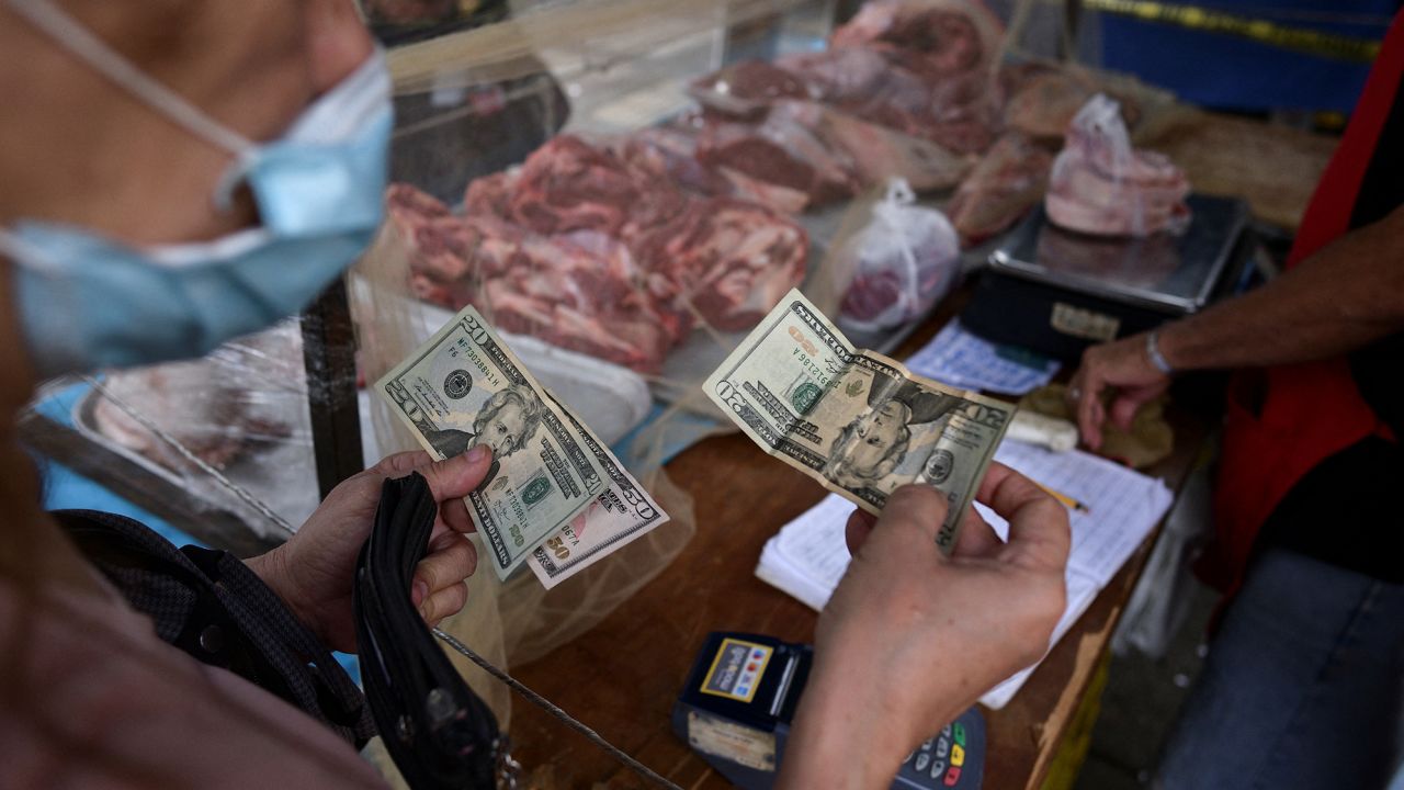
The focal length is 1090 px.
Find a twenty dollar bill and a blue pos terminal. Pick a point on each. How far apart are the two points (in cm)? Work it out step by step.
Twenty dollar bill: pixel (856, 415), depth: about 57.3 cm
Blue pos terminal: pixel (766, 708), depth: about 56.2 cm
Offset across the image: about 15.8 cm
Depth offset = 57.3 - 56.2 = 1.1 cm
Distance = sqrt(offset across the image^2 + depth offset^2) = sqrt(15.8^2 + 1.1^2) = 15.8 cm
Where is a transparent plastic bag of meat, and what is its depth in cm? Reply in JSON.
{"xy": [896, 261], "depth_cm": 99.8}
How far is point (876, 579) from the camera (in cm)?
44.7
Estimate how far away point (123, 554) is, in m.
0.464
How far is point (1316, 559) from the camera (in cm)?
80.0
